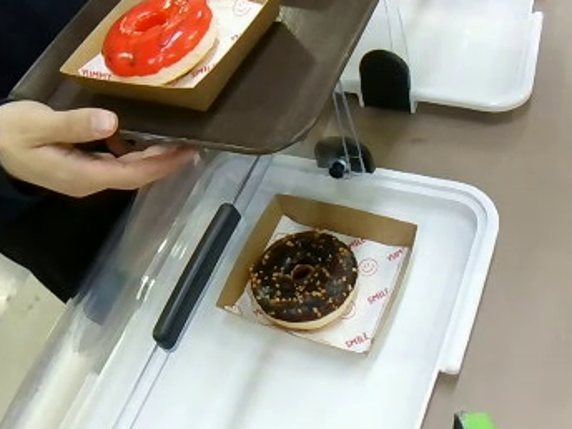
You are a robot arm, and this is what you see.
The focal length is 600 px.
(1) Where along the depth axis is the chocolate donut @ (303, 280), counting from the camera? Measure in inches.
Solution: 20.1 inches
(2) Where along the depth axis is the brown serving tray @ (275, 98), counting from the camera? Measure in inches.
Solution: 15.5 inches
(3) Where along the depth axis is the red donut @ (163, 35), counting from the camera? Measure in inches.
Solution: 16.1 inches
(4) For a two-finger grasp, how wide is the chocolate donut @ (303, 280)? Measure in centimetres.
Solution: 9.2 centimetres
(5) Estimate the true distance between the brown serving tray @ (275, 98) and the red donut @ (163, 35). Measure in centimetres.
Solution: 9.7 centimetres
